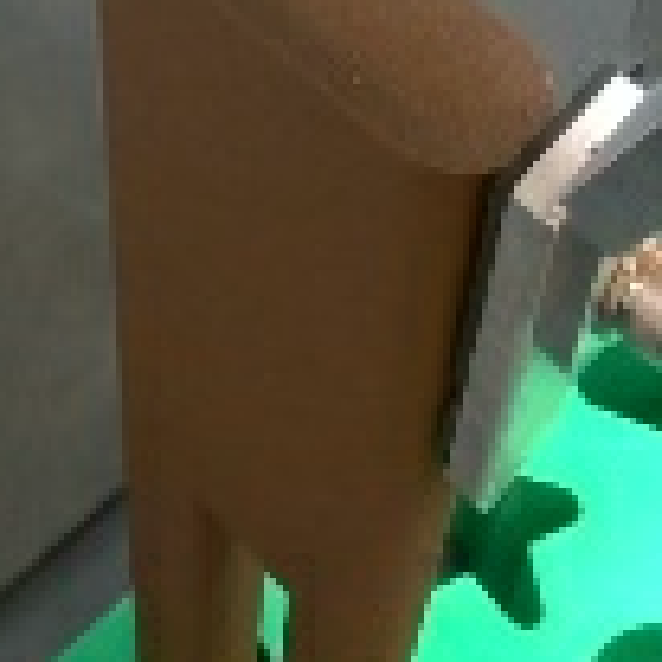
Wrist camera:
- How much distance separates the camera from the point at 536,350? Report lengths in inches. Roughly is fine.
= 5
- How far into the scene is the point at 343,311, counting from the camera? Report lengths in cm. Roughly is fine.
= 13
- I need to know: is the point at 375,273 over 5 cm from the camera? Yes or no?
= Yes
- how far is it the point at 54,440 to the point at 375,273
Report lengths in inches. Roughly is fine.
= 8
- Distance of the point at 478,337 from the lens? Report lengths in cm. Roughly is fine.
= 12
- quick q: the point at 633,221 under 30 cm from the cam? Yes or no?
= Yes
